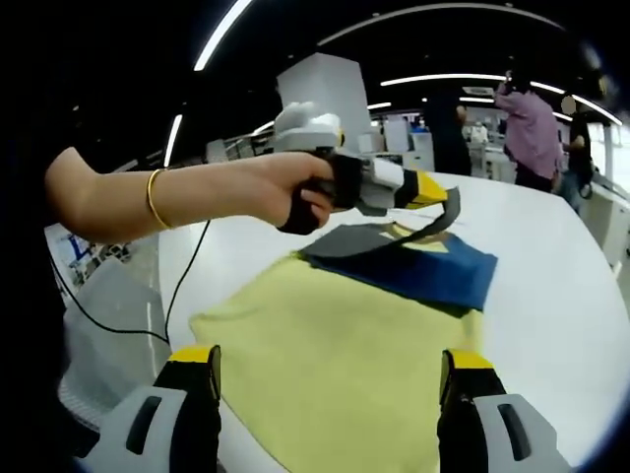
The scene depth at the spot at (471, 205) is 0.48 m.
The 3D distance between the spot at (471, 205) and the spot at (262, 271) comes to 0.57 m.
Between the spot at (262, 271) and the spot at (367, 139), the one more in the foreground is the spot at (262, 271).
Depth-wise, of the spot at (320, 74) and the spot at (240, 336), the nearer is the spot at (240, 336).
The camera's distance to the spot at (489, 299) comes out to 0.21 m.
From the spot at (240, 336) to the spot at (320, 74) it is 3.37 m.
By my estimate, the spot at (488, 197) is 0.52 m from the camera.
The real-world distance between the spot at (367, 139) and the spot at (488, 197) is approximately 2.28 m.
